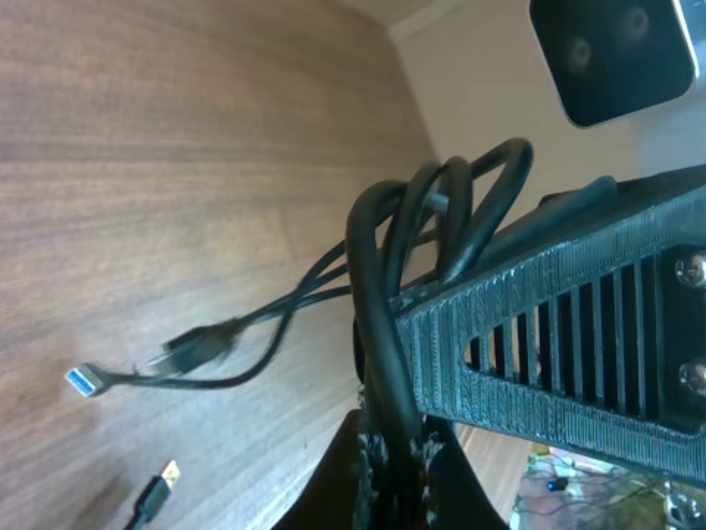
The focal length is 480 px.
Prompt: Is the point at (447, 252) less than 20 cm away from where the picture was taken?
Response: yes

Prompt: Tell me how far into the scene the point at (562, 234) sits, measured from the camera.
Response: ~8.9 cm

Prompt: Work out how far the point at (144, 371) is from the camera's viewpoint.
Response: ~31.6 cm

Prompt: how far is the point at (87, 133) from the point at (565, 41) in real life
Response: ~31.8 cm

